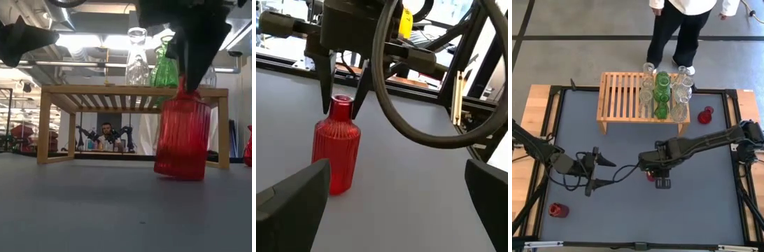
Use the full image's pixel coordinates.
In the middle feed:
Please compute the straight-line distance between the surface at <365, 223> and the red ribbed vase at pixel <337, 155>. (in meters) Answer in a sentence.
The red ribbed vase at pixel <337, 155> lies at a distance from the surface at <365, 223> of about 0.094 m.

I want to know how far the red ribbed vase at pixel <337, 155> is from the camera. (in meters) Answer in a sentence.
The z-distance from the camera to the red ribbed vase at pixel <337, 155> is 0.274 m.

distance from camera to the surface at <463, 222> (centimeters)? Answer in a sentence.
Along the camera's viewing axis, the surface at <463, 222> is 32.3 cm out.

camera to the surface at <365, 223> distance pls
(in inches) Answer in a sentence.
The distance from the camera to the surface at <365, 223> is 11.1 in.

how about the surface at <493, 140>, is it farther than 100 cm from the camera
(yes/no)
no

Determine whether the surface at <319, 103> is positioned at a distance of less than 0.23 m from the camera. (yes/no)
no

